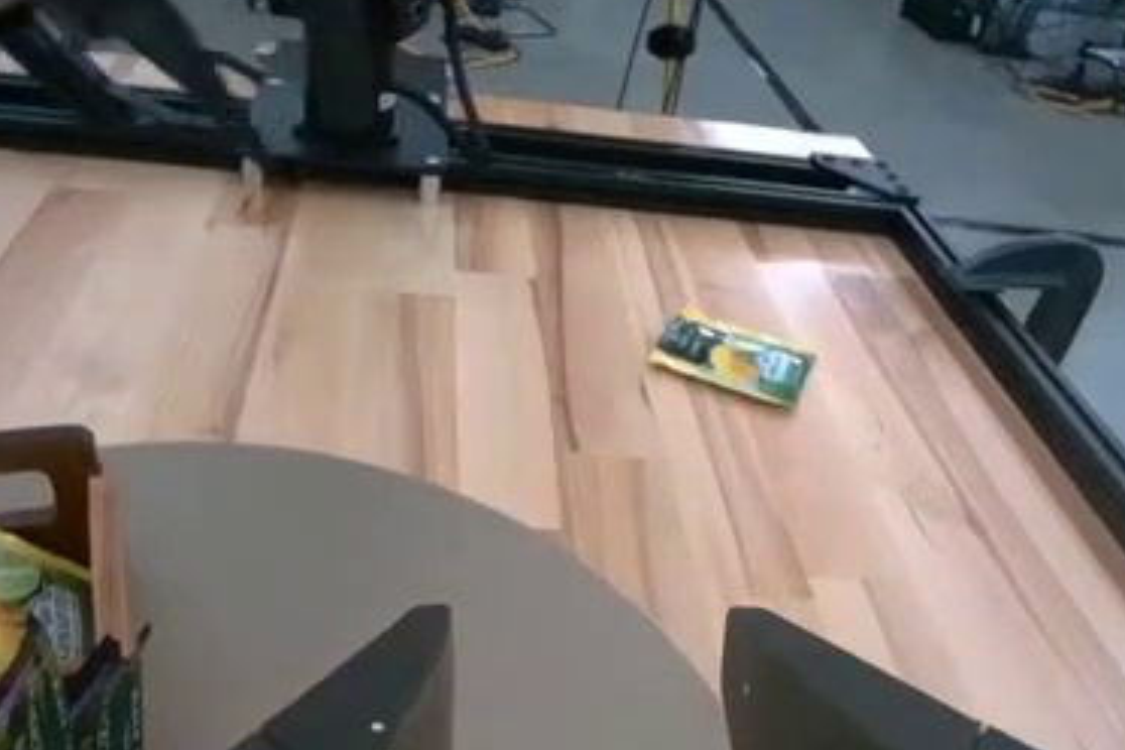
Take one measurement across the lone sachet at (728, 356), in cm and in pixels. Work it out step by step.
Actual span ≈ 7.7 cm
Endpoints: (662, 333), (805, 383)
Span in pixels = √((805 - 662)² + (383 - 333)²) = 151 px
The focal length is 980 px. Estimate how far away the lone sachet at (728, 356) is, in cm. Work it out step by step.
Depth = focal length × actual span / span in pixels = 980 × 7.7 / 151 = 50.0 cm
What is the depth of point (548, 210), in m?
0.616
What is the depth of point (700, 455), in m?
0.441
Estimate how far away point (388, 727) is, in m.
0.074
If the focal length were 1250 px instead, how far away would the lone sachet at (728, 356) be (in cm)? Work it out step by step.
Depth = focal length × actual span / span in pixels = 1250 × 7.7 / 151 = 63.7 cm
